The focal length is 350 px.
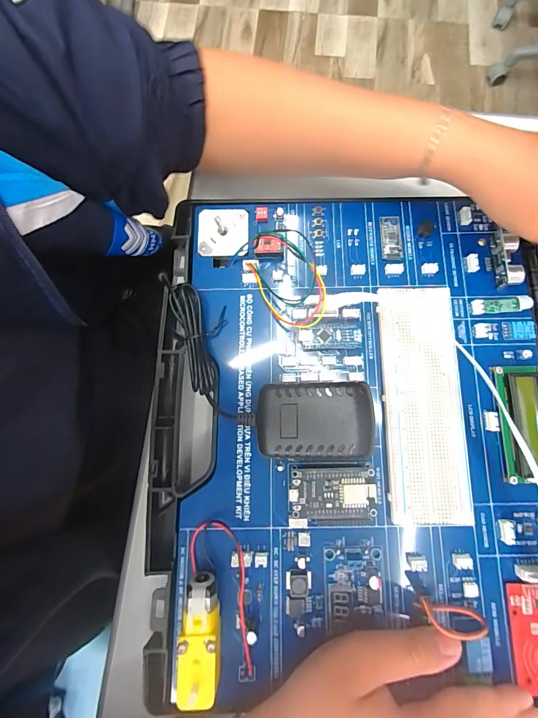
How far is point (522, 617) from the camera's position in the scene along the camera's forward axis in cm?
24.5

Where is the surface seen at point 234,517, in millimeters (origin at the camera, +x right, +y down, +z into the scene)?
(-22, 107, 270)

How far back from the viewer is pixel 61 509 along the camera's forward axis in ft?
0.861

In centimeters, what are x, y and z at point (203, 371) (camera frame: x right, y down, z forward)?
(-4.6, 0.5, 26.8)

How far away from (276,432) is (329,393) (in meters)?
0.042

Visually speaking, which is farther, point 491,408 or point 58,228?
point 491,408

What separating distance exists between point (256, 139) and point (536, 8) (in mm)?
1341

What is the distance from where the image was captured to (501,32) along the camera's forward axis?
2.997ft

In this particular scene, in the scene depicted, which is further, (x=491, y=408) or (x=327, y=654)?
(x=491, y=408)

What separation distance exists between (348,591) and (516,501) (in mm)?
132

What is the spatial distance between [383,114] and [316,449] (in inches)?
8.77

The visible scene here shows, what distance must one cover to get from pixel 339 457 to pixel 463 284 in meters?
0.166

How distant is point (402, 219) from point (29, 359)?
29.2cm

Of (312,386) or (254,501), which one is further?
(254,501)

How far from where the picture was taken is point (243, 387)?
277 mm

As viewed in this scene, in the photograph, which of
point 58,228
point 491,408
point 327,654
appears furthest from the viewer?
point 491,408

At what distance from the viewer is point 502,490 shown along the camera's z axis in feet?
0.831

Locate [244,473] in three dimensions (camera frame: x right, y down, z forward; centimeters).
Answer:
(-1.5, 7.9, 27.2)

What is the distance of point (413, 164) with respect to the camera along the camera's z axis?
21.6 centimetres

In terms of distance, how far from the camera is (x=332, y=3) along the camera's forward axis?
40.87 inches

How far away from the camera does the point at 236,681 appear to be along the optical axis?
0.262m

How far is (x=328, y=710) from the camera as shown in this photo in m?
0.211

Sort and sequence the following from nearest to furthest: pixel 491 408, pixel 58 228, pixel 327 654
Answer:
pixel 58 228
pixel 327 654
pixel 491 408
